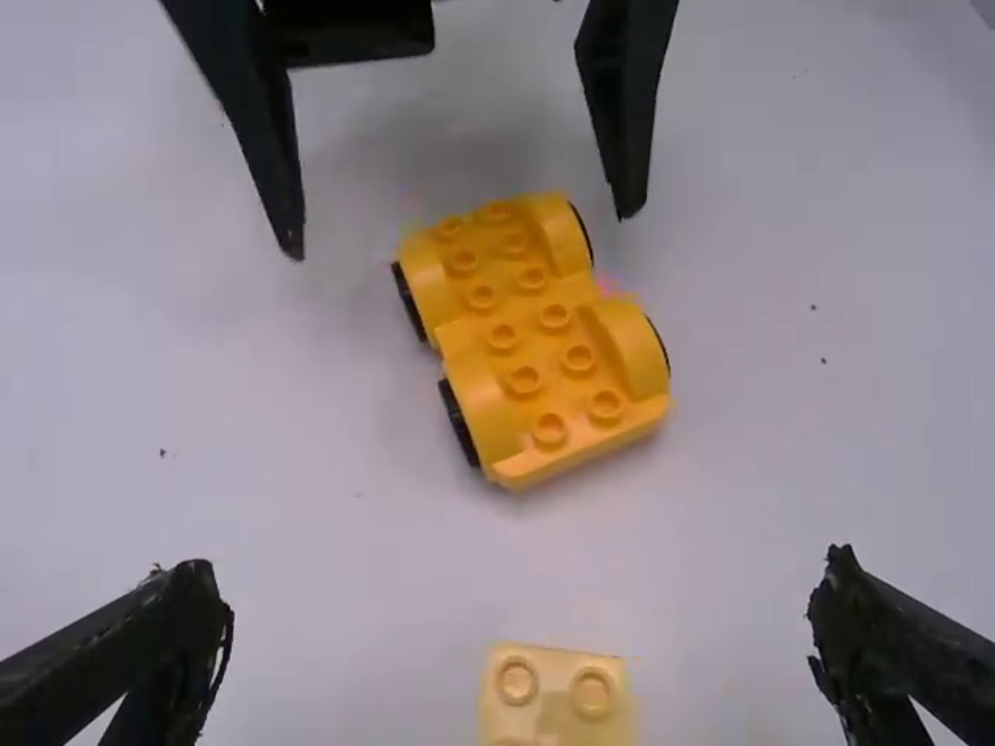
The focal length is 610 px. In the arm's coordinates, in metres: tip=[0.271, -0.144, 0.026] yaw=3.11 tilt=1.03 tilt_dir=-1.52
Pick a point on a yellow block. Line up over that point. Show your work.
Yellow block: at (544, 695)
Spot straight below the gripper: (544, 647)
Offset right in the picture ≈ -0.001 m
Offset up in the picture ≈ -0.009 m
Picture right, in the arm's axes = (cos(yaw), sin(yaw)) = (cos(3.11), sin(3.11)) = (-1.000, 0.032)
Picture up, in the arm's axes = (-sin(yaw), cos(yaw)) = (-0.032, -1.000)
Move = offset right * picture right + offset up * picture up = -0.001 * (-1.000, 0.032) + (-0.009) * (-0.032, -1.000) = (0.001, 0.009) m
Target = tip + move = (0.271, -0.144) + (0.001, 0.009) = (0.272, -0.135) m
Length of the move = sqrt(0.001^2 + 0.009^2) = 0.009 m
Already lined up (within 0.02 m)? 0.009 < 0.02, so yes
